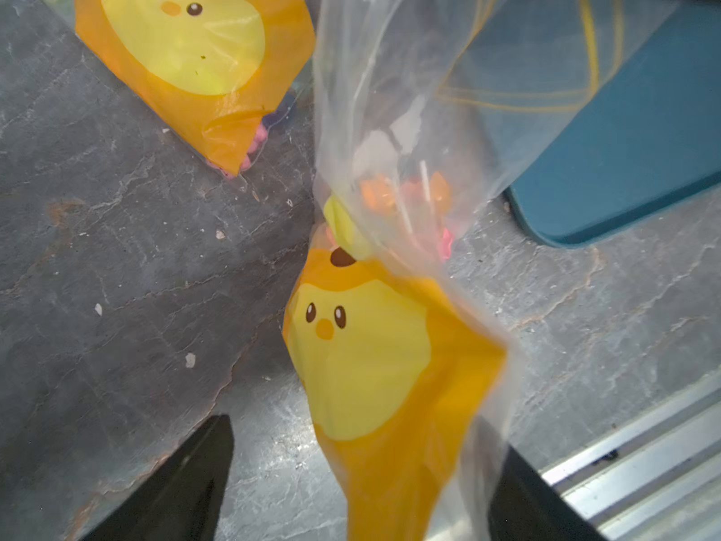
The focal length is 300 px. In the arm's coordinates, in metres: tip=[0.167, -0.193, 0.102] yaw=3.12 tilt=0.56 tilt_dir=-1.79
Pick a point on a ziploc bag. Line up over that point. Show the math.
Ziploc bag: pixel (209, 59)
Going straight down, the gripper lands at: (323, 361)
Gap right in the picture ≈ -0.061 m
Gap up in the picture ≈ 0.151 m
Picture right, in the arm's axes = (cos(yaw), sin(yaw)) = (cos(3.12), sin(3.12)) = (-1.000, 0.022)
Picture up, in the arm's axes = (-sin(yaw), cos(yaw)) = (-0.022, -1.000)
Move = gap right * picture right + gap up * picture up = -0.061 * (-1.000, 0.022) + 0.151 * (-0.022, -1.000) = (0.058, -0.152) m
New position = tip + move = (0.167, -0.193) + (0.058, -0.152) = (0.225, -0.345) m
Distance to move = sqrt(0.058^2 + (-0.152)^2) = 0.163 m
Lined up before moving (within 0.02 m)? 0.163 >= 0.02, so no
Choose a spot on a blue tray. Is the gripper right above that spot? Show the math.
Blue tray: pixel (672, 130)
Going straight down, the gripper lands at: (323, 361)
Gap right in the picture ≈ 0.252 m
Gap up in the picture ≈ 0.149 m
Picture right, in the arm's axes = (cos(yaw), sin(yaw)) = (cos(3.12), sin(3.12)) = (-1.000, 0.022)
Picture up, in the arm's axes = (-sin(yaw), cos(yaw)) = (-0.022, -1.000)
Move = gap right * picture right + gap up * picture up = 0.252 * (-1.000, 0.022) + 0.149 * (-0.022, -1.000) = (-0.255, -0.143) m
New position = tip + move = (0.167, -0.193) + (-0.255, -0.143) = (-0.088, -0.336) m
Distance to move = sqrt((-0.255)^2 + (-0.143)^2) = 0.292 m
Lined up (within 0.02 m)? 0.292 >= 0.02, so no
